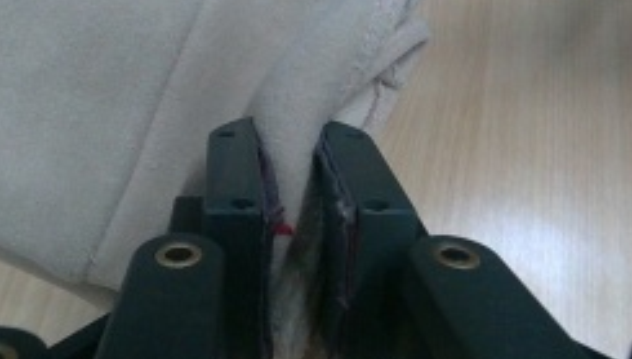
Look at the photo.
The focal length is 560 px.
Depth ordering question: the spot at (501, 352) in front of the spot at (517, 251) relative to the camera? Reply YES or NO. YES
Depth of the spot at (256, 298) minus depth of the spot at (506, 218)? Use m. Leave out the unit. -0.175
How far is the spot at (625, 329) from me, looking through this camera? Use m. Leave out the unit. 0.239
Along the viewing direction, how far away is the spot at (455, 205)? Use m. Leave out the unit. 0.256
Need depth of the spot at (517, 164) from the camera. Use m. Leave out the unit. 0.267
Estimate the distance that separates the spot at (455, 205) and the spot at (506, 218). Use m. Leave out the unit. 0.022
